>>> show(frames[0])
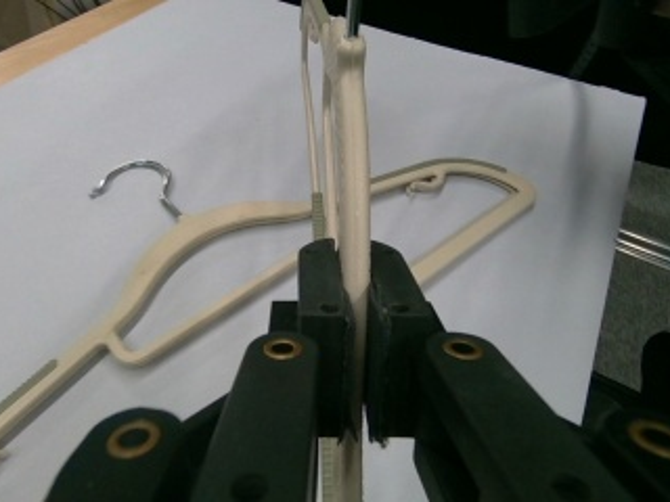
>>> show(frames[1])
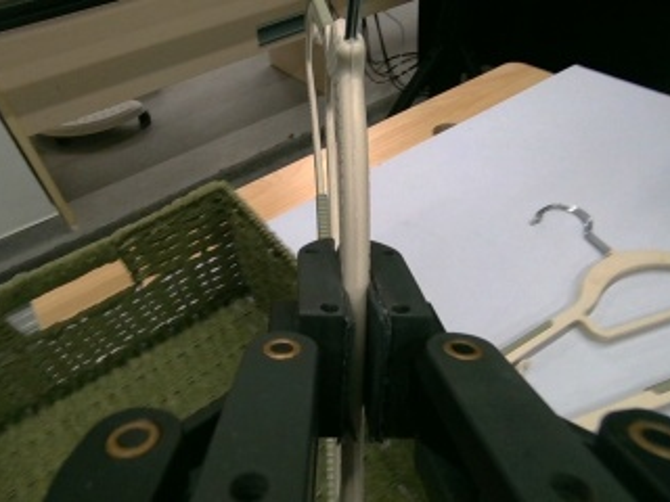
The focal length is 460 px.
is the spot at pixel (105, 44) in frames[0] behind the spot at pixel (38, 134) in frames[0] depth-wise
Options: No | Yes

Yes

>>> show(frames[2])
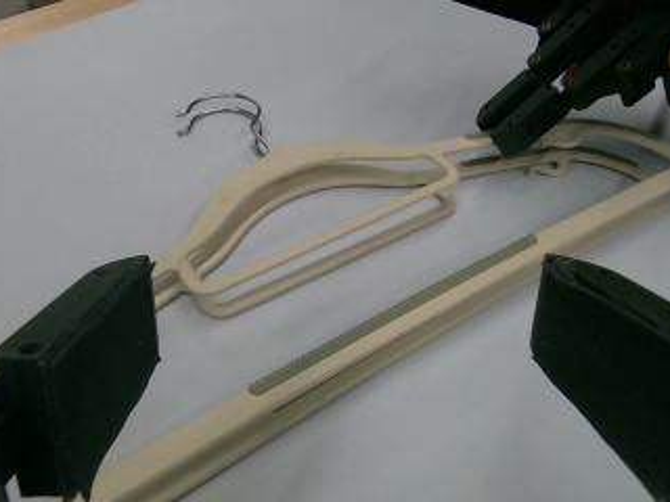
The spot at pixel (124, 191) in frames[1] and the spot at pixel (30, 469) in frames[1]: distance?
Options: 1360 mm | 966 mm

1360 mm

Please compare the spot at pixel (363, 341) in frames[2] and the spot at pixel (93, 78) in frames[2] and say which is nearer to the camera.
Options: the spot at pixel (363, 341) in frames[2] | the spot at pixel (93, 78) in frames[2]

the spot at pixel (363, 341) in frames[2]

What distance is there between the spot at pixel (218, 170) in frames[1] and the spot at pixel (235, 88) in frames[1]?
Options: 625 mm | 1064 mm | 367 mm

625 mm

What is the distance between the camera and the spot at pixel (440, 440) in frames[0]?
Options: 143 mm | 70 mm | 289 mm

70 mm

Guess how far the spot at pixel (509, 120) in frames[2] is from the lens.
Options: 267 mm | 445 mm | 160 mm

267 mm

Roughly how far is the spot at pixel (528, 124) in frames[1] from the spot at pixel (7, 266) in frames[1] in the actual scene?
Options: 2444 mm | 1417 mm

1417 mm

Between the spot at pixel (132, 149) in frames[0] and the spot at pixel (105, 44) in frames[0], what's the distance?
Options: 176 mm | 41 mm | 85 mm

176 mm

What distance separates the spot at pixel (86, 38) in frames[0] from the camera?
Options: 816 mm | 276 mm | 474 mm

474 mm

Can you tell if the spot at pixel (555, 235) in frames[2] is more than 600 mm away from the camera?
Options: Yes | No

No

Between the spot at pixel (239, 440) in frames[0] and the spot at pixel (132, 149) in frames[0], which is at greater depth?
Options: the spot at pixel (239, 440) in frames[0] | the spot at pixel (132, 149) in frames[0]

the spot at pixel (132, 149) in frames[0]

